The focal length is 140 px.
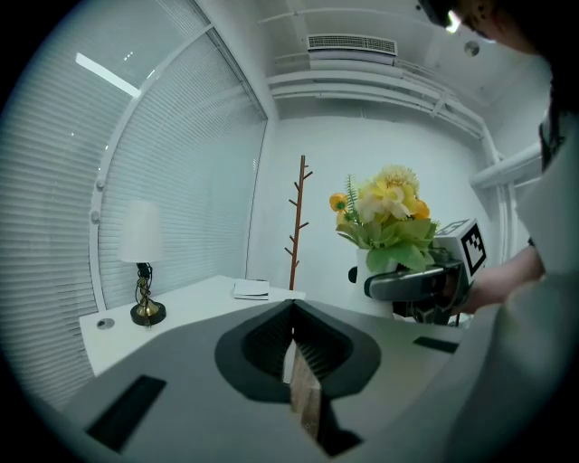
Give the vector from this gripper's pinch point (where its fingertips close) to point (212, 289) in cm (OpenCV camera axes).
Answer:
(-43.3, 26.6, 54.2)

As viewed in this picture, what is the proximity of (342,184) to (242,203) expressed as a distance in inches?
41.23

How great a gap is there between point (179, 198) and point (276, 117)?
1704 mm

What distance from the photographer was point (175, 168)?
0.538 m

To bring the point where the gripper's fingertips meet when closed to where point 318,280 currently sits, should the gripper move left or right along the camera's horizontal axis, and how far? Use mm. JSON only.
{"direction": "right", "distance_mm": 296}

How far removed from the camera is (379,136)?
4.299ft

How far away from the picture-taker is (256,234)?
56.86 inches

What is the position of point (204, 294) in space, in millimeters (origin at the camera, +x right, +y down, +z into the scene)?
(-434, 318, 585)

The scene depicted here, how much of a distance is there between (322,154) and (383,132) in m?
0.878

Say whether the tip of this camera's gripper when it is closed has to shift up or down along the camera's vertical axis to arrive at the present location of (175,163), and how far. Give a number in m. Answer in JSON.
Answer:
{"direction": "up", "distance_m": 0.400}

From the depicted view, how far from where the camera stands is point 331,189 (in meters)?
1.410

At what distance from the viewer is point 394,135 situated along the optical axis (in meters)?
1.265

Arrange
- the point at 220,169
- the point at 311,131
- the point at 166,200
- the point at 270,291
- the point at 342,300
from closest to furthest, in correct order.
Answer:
the point at 166,200
the point at 270,291
the point at 220,169
the point at 342,300
the point at 311,131

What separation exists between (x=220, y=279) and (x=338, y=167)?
1.558 meters

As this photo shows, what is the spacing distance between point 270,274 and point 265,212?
0.722 m

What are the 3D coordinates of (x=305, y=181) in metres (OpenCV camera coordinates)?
(0.168, -0.563, 1.477)

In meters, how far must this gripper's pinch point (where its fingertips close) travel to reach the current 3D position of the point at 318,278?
1.392

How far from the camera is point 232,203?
1050 mm

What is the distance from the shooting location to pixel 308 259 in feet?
4.688

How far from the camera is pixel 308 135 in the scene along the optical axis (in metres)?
1.498

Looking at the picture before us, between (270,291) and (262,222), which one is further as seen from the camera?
(262,222)

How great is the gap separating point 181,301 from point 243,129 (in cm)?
134.0

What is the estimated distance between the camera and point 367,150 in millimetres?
1339

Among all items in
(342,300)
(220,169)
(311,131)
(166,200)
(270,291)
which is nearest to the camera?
(166,200)

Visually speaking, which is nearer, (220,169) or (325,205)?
(220,169)

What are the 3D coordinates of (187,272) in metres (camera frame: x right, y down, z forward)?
(-0.589, 0.238, 0.660)

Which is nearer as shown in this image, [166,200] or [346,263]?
[166,200]
